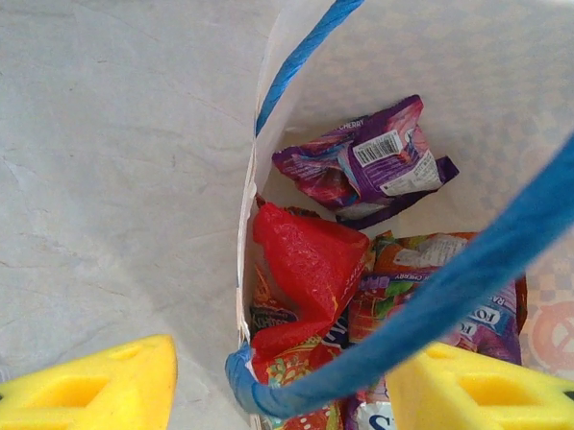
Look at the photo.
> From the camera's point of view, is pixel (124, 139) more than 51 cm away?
no
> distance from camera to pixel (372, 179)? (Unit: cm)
About 30.0 cm.
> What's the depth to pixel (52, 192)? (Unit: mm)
Roughly 356 mm from the viewpoint.
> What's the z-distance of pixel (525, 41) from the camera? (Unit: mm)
It's 194 mm away.
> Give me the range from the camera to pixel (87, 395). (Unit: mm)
I'd estimate 71 mm.
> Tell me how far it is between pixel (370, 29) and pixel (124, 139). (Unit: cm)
It's about 28.3 cm.
